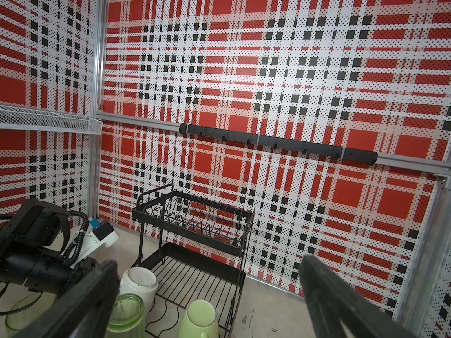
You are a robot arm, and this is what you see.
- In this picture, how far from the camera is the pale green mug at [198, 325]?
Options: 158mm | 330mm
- 330mm
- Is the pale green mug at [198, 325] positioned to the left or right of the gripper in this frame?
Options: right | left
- left
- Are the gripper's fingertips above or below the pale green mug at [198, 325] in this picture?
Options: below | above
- above
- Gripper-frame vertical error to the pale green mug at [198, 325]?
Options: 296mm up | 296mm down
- 296mm down
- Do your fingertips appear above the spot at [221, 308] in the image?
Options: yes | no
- yes
